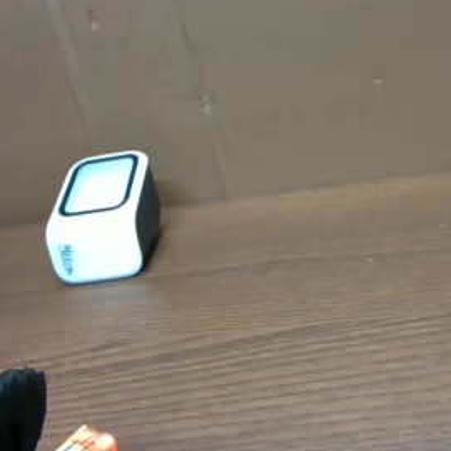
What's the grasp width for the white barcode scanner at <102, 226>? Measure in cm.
11 cm
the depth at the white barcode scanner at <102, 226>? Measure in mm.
I'd say 505 mm.
